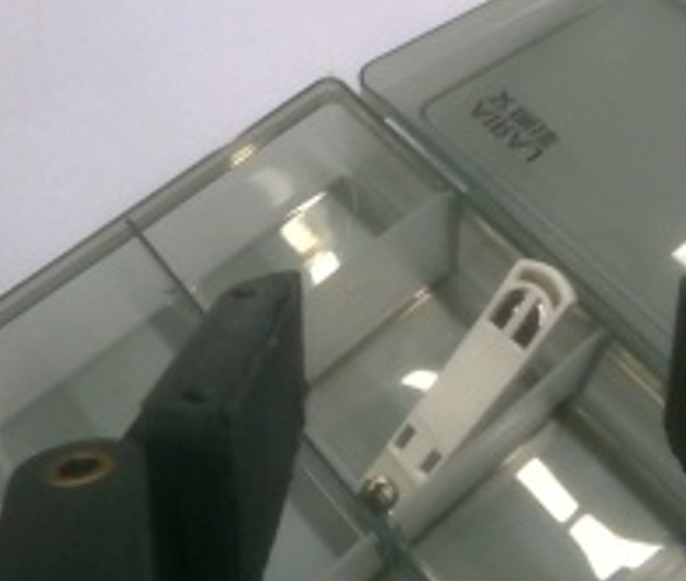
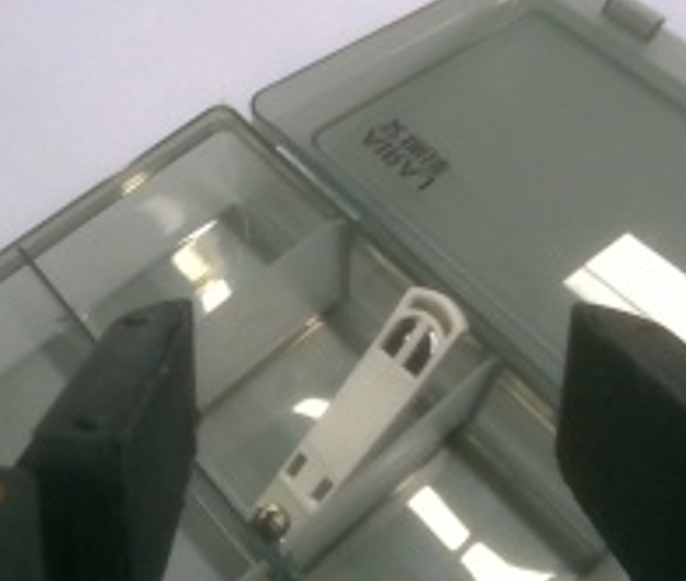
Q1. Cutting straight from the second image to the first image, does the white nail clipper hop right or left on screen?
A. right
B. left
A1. A.

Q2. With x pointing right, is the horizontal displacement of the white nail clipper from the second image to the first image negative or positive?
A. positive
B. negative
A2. A.

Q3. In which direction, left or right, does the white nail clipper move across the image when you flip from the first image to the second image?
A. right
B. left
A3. B.

